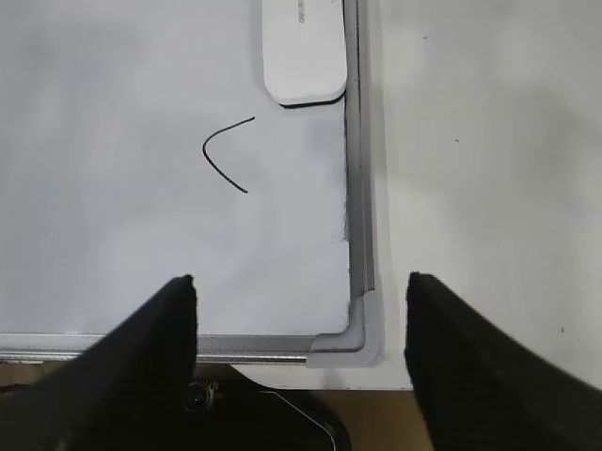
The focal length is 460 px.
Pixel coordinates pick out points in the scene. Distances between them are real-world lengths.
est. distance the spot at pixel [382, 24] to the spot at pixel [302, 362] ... 26.7 cm
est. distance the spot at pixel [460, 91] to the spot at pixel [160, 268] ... 25.7 cm
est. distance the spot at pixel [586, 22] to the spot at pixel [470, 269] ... 21.5 cm
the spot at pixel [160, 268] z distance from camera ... 32.7 cm
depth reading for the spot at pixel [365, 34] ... 37.0 cm
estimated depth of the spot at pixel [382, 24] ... 37.5 cm
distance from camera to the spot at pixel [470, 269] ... 31.3 cm
